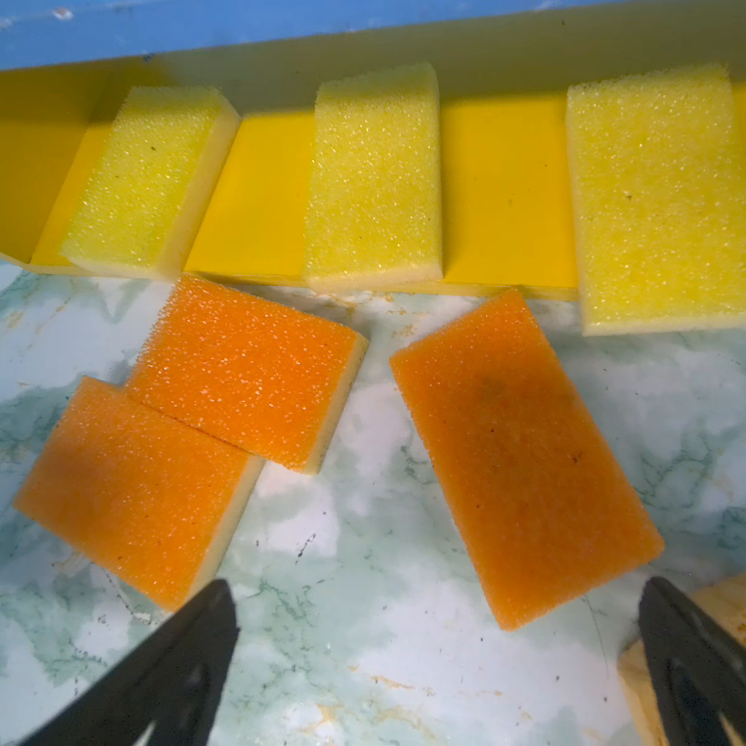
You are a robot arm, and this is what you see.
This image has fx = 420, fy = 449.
Determine if the end effector, advanced 5.9 centimetres along its pointing direction, would still be short of the yellow sponge seen at (674, 262). Answer in JSON.
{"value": true}
Q: how far are the fingertips from the orange rectangular foam sponge seen at (554, 524) (centimetres)? Answer in JSON.
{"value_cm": 8.6}
Side of the yellow sponge seen at (674, 262) with respect to the end effector: left or right? Answer in JSON.
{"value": "right"}
What's the image-vertical offset of the yellow sponge seen at (674, 262) from the gripper's line in the wrist camera (centimetres)? Answer in JSON. Positive means up.
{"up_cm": 4.6}
